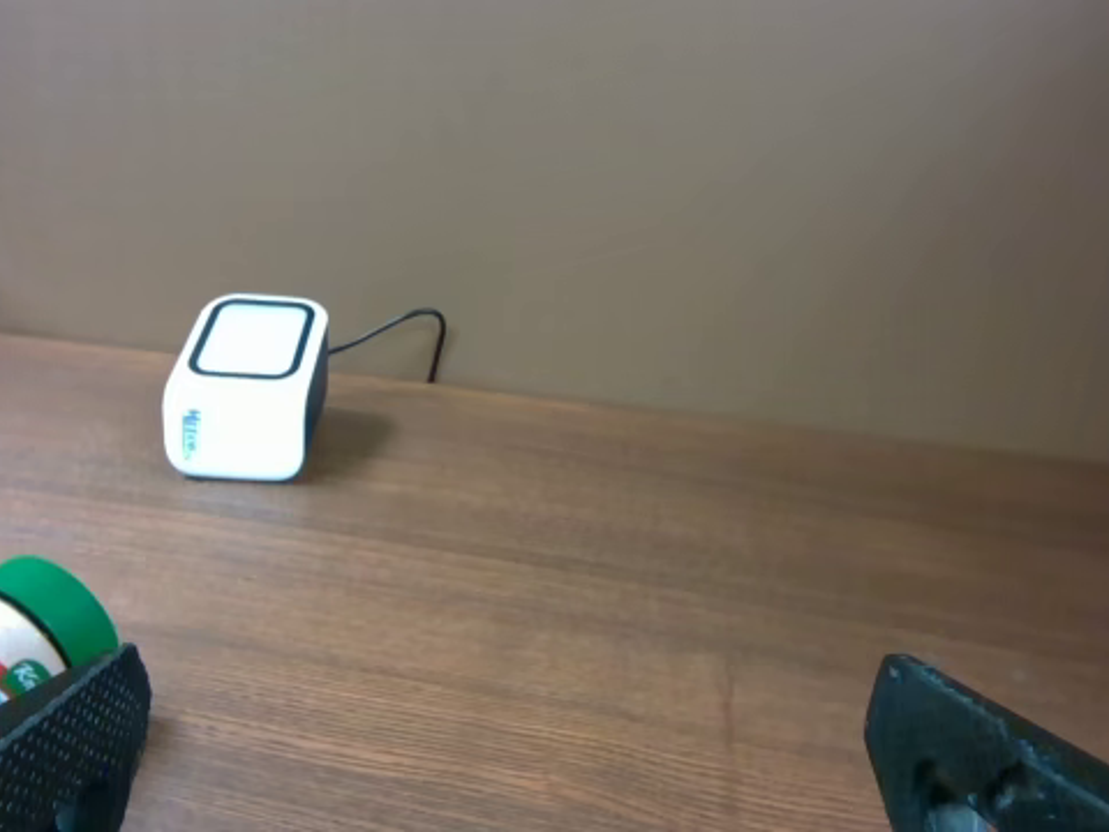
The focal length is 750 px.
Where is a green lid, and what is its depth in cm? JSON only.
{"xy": [31, 581], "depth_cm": 28.7}
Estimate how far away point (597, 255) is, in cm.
58.2
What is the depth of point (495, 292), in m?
0.606
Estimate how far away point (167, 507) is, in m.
0.453
